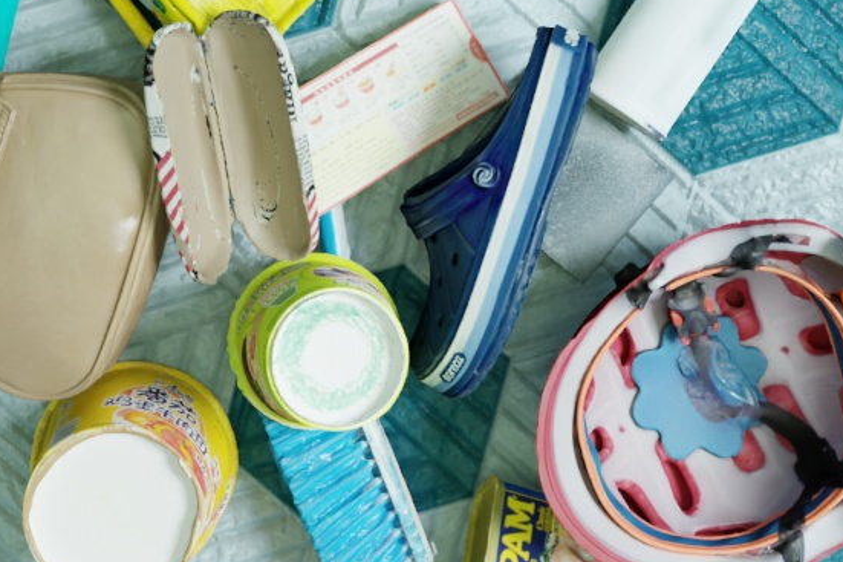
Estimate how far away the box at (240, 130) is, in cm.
84.2
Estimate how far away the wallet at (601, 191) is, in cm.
93.5
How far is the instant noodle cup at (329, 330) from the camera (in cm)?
83.6
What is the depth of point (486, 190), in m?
0.82
